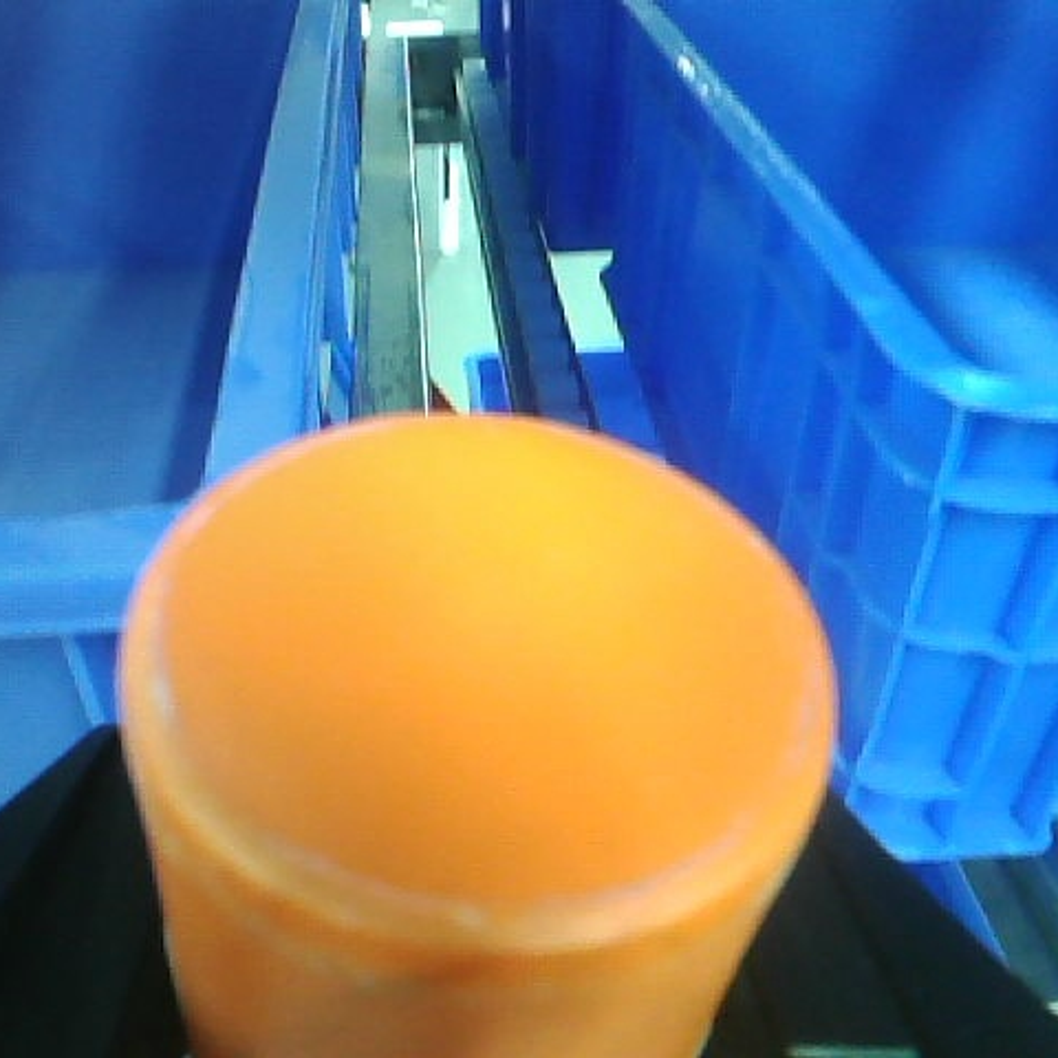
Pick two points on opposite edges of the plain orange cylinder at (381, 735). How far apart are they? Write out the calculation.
Real span ≈ 4.7 cm
Edge pixels: (122, 735), (834, 735)
Span in pixels = 834 − 122 = 712 px
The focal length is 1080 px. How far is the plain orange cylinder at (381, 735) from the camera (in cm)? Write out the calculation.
Depth = focal length × real span ÷ span in pixels = 1080 × 4.7 ÷ 712 = 7.1 cm
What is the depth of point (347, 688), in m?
0.072
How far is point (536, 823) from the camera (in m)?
0.066
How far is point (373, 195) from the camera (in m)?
0.656
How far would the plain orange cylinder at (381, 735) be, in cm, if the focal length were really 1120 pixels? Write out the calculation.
Depth = focal length × real span ÷ span in pixels = 1120 × 4.7 ÷ 712 = 7.4 cm
